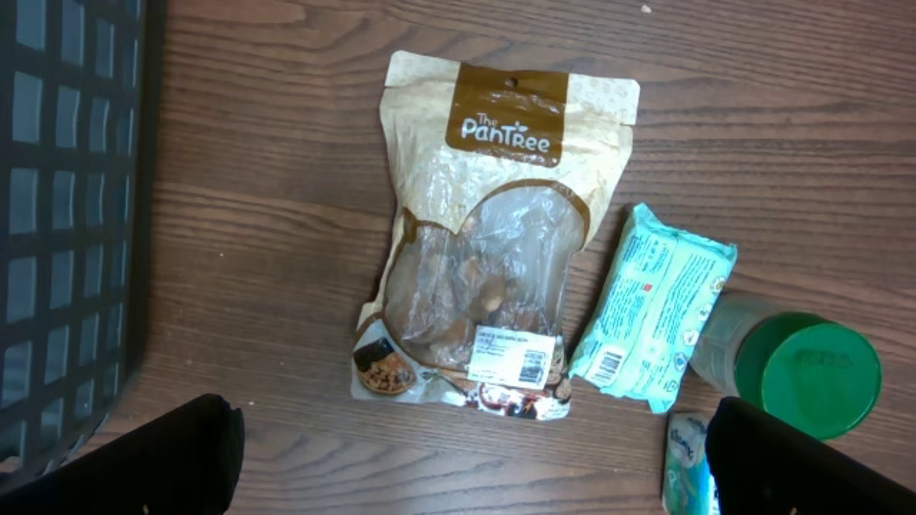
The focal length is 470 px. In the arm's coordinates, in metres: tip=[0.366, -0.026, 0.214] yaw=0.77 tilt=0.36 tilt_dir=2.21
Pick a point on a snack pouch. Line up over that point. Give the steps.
Snack pouch: pixel (510, 140)
Where the gripper would land: (443, 282)
Gap right in the image ≈ 0.039 m
Gap up in the image ≈ 0.086 m
Image right, in the arm's axes = (cos(yaw), sin(yaw)) = (cos(0.77), sin(0.77)) = (0.718, 0.696)
Image up, in the arm's axes = (-sin(yaw), cos(yaw)) = (-0.696, 0.718)
Move = gap right × image right + gap up × image up = 0.039 × (0.718, 0.696) + 0.086 × (-0.696, 0.718) = (-0.032, 0.089) m
New position = tip + move = (0.366, -0.026) + (-0.032, 0.089) = (0.334, 0.063) m
Length of the move = √((-0.032)² + 0.089²) = 0.095 m
Lined up already (within 0.02 m)? 0.095 ≥ 0.02, so no
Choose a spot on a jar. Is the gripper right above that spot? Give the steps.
Jar: pixel (780, 358)
Where the gripper would land: (443, 282)
Gap right in the image ≈ 0.177 m
Gap up in the image ≈ -0.031 m
Image right, in the arm's axes = (cos(yaw), sin(yaw)) = (cos(0.77), sin(0.77)) = (0.718, 0.696)
Image up, in the arm's axes = (-sin(yaw), cos(yaw)) = (-0.696, 0.718)
Move = gap right × image right + gap up × image up = 0.177 × (0.718, 0.696) + (-0.031) × (-0.696, 0.718) = (0.149, 0.101) m
New position = tip + move = (0.366, -0.026) + (0.149, 0.101) = (0.515, 0.075) m
Length of the move = √(0.149² + 0.101²) = 0.180 m
Lined up (within 0.02 m)? 0.180 ≥ 0.02, so no
